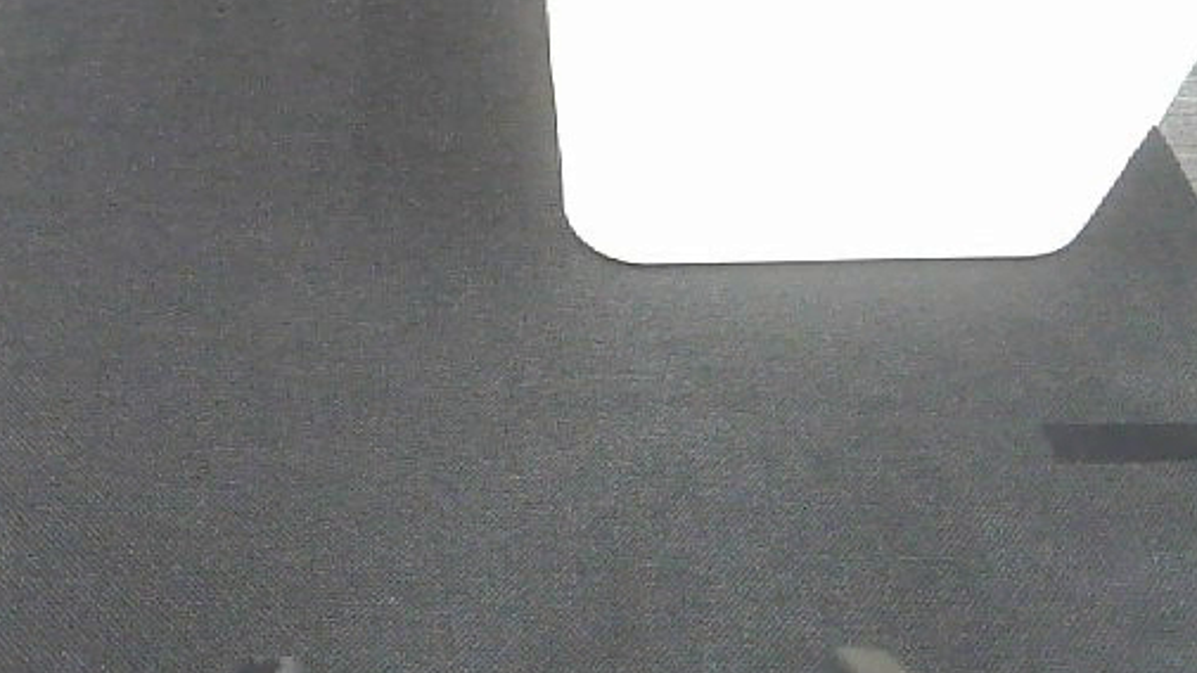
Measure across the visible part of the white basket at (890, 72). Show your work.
Real size ≈ 20.6 cm
Edge pixels: (553, 84), (1181, 84)
Size in pixels = 1181 - 553 = 628 px
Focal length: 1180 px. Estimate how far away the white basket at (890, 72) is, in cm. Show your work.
Distance = focal length × real size / size in pixels = 1180 × 20.6 / 628 = 38.7 cm
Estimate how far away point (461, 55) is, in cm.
55.2
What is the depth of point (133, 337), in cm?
44.6
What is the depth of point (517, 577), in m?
0.393
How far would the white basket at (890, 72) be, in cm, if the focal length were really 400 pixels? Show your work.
Distance = focal length × real size / size in pixels = 400 × 20.6 / 628 = 13.1 cm
